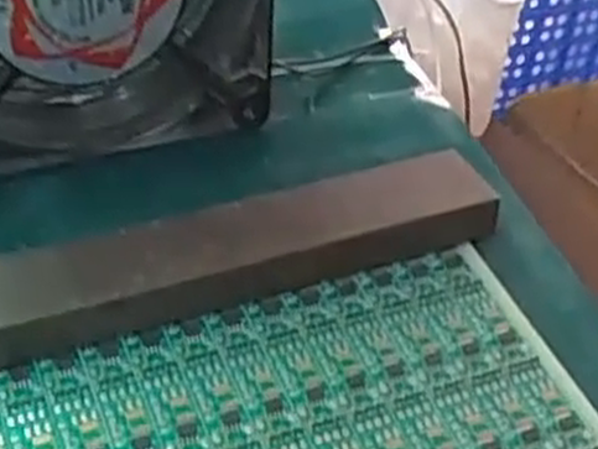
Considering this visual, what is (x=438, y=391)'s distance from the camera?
267mm

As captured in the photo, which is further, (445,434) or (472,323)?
(472,323)

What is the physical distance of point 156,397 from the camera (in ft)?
0.858

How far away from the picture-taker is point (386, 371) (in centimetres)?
27.1

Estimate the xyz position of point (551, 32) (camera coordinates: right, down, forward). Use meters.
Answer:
(0.298, -0.225, 1.182)

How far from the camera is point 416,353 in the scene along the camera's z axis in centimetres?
27.7

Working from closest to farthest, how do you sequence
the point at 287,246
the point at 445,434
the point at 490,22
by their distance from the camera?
the point at 445,434
the point at 287,246
the point at 490,22

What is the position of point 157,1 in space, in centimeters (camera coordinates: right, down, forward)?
(-4.2, -6.7, 30.4)

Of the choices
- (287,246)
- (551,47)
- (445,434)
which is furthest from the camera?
(551,47)

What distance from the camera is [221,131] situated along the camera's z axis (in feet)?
1.126

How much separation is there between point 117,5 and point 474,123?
23.24 inches

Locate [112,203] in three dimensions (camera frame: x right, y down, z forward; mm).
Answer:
(-62, -7, 329)

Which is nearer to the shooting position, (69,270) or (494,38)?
(69,270)

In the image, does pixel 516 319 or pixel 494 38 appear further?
pixel 494 38

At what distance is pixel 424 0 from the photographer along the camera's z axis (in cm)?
77.3

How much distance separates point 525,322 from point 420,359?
36 millimetres

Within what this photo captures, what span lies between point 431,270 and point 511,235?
0.109ft

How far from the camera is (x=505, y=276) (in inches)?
12.02

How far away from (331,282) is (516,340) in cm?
5.7

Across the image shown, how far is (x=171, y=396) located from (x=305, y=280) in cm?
5.5

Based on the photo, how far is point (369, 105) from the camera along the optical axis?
364mm

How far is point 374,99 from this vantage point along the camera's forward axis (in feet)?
1.201

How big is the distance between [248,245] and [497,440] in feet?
0.289
